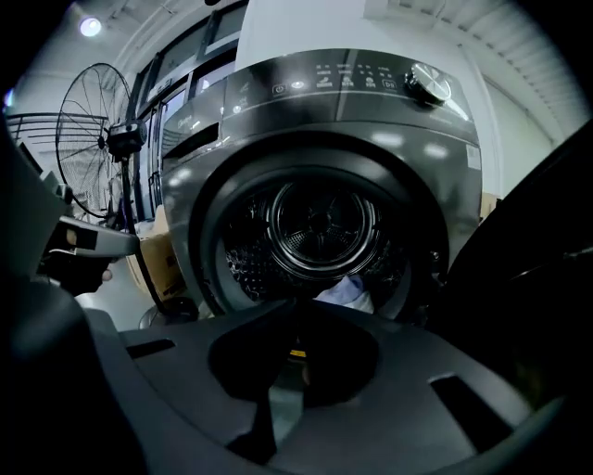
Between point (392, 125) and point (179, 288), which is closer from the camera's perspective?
point (392, 125)

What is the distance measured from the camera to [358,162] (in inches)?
5.74

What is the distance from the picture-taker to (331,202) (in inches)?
24.47

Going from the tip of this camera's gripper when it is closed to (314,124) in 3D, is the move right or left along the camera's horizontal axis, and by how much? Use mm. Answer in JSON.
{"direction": "right", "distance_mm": 22}

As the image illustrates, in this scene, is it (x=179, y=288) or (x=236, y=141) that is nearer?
(x=236, y=141)

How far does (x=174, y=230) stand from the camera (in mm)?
232

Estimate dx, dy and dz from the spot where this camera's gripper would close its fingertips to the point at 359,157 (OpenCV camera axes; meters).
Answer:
(0.075, -0.137, 0.036)

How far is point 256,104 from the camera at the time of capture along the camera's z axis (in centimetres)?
13.5

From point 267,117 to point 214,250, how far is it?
233 millimetres

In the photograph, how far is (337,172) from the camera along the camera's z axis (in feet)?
0.512

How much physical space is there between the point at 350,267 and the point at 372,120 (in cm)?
60.9

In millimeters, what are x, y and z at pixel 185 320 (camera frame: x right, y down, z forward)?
(-654, 511, 586)

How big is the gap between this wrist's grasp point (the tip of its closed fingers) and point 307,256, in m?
0.600

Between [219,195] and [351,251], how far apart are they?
59.7cm

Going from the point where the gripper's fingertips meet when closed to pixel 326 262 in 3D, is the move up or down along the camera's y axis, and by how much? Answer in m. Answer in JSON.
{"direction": "down", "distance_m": 0.101}

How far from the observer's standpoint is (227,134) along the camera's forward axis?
15.2 centimetres

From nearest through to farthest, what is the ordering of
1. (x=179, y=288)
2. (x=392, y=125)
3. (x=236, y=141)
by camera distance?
(x=392, y=125)
(x=236, y=141)
(x=179, y=288)

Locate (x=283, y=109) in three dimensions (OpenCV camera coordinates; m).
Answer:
(-0.019, -0.140, 0.130)

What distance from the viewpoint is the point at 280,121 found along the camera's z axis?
13.5 cm

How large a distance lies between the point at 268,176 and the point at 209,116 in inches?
5.46

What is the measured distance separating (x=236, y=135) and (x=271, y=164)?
0.060m

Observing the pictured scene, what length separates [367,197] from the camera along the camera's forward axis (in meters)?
0.163

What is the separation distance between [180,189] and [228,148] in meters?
0.130

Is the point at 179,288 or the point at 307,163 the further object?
the point at 179,288

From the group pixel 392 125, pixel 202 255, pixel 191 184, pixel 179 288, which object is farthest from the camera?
pixel 179 288

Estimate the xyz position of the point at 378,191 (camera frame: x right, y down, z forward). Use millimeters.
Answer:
(94, -48, 154)

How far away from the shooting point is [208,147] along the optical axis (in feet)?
0.534
